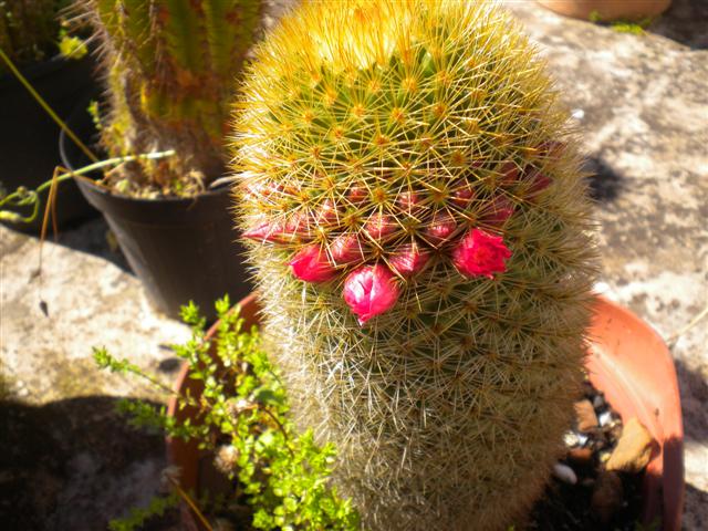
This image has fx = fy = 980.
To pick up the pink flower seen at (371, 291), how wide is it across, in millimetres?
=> 17
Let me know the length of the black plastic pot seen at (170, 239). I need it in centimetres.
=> 12.6
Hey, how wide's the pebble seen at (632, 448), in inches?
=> 0.6
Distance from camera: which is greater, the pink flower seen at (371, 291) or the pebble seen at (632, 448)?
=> pebble
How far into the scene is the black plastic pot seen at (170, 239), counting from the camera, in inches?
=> 20.0
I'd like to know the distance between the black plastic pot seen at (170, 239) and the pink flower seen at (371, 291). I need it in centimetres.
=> 22.4
